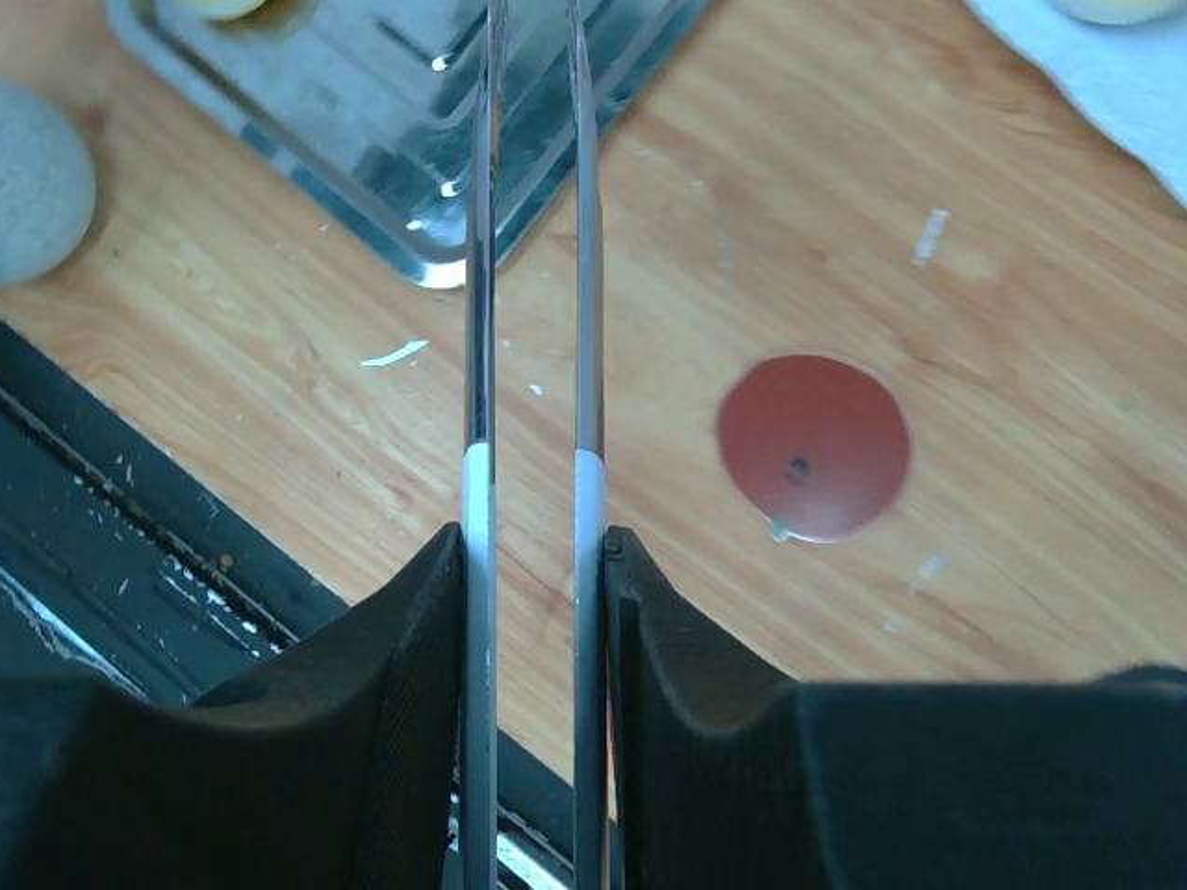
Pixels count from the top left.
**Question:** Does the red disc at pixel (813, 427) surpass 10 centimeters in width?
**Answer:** no

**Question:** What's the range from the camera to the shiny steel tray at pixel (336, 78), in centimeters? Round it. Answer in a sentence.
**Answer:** The shiny steel tray at pixel (336, 78) appears at a camera distance of 39 centimeters.

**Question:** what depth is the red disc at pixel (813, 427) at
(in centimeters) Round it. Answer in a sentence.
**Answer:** The camera sees the red disc at pixel (813, 427) at a depth of 35 centimeters.

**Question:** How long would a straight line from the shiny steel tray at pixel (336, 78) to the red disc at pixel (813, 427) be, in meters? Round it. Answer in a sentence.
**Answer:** The Euclidean distance from the shiny steel tray at pixel (336, 78) to the red disc at pixel (813, 427) measures 0.29 meters.

